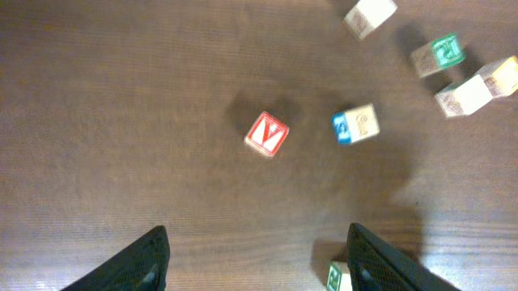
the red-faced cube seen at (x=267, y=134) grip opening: 0.031 metres.
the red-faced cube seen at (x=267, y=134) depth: 0.240 metres.
